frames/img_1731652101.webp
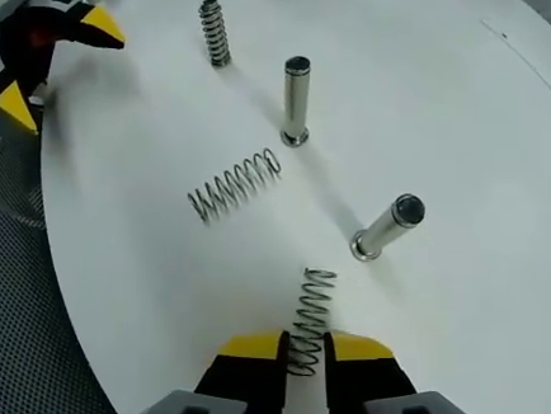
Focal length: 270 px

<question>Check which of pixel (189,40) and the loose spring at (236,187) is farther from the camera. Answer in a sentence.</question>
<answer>Pixel (189,40) is the more distant one.</answer>
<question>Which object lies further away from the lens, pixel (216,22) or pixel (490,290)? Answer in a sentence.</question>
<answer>I think pixel (216,22).</answer>
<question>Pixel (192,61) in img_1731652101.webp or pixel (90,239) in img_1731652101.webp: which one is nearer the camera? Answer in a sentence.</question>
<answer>It's pixel (90,239) in img_1731652101.webp.</answer>
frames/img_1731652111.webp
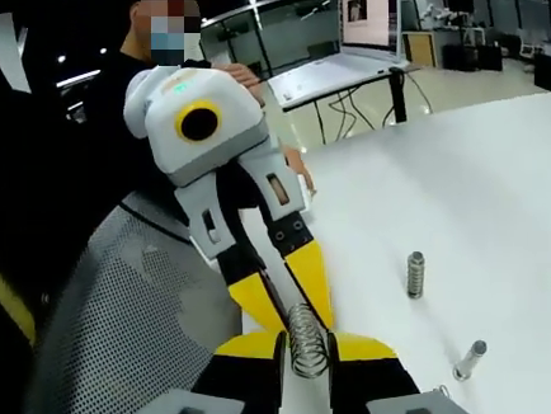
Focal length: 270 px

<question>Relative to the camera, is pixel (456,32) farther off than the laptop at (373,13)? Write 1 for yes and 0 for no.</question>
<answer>1</answer>
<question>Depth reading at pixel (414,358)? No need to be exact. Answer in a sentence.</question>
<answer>I'd say 18 cm.</answer>
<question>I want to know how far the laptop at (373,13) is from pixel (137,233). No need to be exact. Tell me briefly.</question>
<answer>roughly 58 cm</answer>
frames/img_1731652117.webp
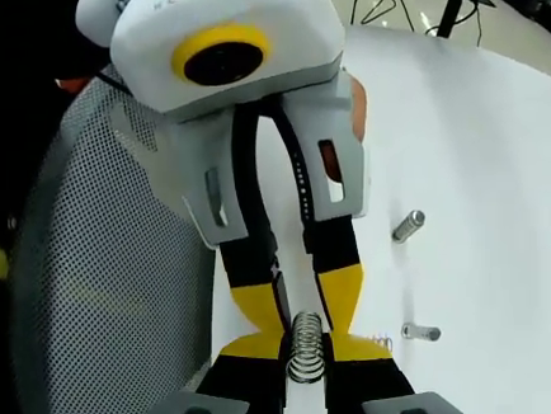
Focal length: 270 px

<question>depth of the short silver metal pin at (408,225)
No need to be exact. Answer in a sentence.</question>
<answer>Its depth is about 21 cm.</answer>
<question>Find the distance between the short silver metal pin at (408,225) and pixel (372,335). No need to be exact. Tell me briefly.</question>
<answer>11 cm or so.</answer>
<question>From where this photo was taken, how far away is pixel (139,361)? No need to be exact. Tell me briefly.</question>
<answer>19 cm or so.</answer>
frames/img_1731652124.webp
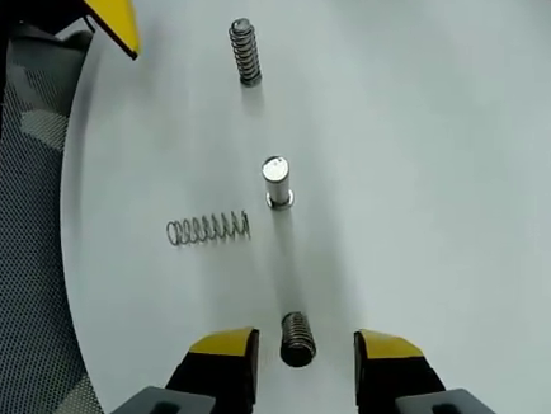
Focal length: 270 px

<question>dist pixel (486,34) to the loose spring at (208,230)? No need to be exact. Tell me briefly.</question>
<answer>Around 38 cm.</answer>
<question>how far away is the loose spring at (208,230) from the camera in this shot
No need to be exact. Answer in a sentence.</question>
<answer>It's about 17 cm away.</answer>
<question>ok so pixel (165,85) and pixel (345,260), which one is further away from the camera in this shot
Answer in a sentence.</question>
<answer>It's pixel (165,85).</answer>
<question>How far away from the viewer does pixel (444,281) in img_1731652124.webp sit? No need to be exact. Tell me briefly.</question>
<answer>Roughly 15 cm.</answer>
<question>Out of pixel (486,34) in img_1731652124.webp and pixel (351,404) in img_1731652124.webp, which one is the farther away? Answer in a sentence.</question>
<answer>Pixel (486,34) in img_1731652124.webp is further away.</answer>
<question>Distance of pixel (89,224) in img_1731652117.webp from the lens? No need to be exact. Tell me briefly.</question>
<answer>Approximately 18 cm.</answer>
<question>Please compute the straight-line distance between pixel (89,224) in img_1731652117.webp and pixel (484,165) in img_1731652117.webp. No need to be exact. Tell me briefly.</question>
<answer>Around 44 cm.</answer>
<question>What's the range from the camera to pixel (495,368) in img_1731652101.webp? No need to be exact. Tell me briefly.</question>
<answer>Approximately 10 cm.</answer>
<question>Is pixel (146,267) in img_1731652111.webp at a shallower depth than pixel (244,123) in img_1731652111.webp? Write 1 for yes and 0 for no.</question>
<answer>0</answer>
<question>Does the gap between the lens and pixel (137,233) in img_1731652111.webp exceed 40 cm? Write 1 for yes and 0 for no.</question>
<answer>0</answer>
